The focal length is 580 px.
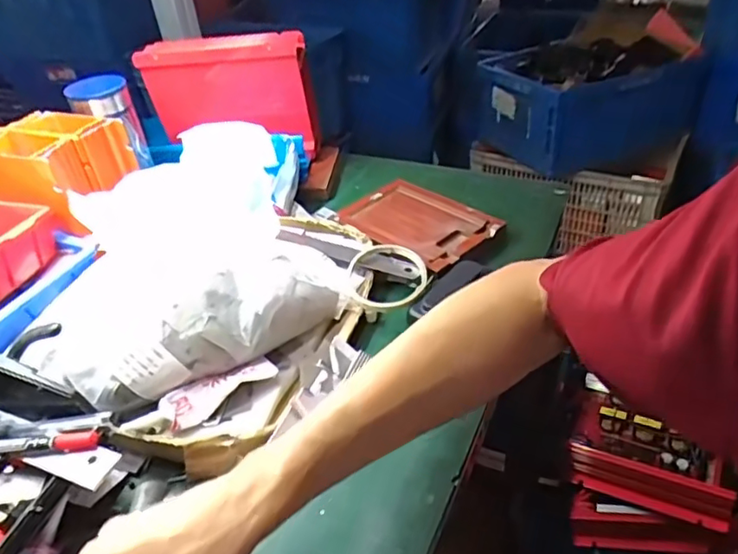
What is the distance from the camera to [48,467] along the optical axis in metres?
0.385

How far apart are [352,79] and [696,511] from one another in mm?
1338

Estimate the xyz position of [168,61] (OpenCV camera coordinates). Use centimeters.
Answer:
(-23.1, -24.8, 67.8)

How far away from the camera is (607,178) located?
1570 millimetres

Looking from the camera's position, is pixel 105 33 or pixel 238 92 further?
pixel 105 33

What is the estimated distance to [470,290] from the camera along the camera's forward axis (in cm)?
39.5

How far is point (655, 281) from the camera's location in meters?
0.289

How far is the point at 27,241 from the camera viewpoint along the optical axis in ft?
1.754

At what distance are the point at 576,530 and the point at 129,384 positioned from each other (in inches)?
24.96

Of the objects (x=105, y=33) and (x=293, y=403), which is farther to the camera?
(x=105, y=33)

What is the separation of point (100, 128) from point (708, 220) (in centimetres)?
53.8

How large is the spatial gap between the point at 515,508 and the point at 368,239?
1.495ft

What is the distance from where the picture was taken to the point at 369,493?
0.425 m

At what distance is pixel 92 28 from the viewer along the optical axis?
1509 mm

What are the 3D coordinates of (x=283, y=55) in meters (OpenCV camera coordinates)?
(-0.099, -0.257, 0.678)

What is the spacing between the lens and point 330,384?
49.2 cm

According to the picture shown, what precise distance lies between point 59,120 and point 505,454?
36.77 inches

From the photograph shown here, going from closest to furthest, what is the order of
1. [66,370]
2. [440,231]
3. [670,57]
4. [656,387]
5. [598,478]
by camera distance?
[656,387] → [66,370] → [440,231] → [598,478] → [670,57]

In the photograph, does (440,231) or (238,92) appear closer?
(440,231)

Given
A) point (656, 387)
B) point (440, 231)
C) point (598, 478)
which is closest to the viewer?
point (656, 387)

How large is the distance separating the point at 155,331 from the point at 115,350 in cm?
3.4

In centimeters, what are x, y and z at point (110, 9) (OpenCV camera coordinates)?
(-63.4, -65.6, 144.5)

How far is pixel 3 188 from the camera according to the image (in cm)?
57.4
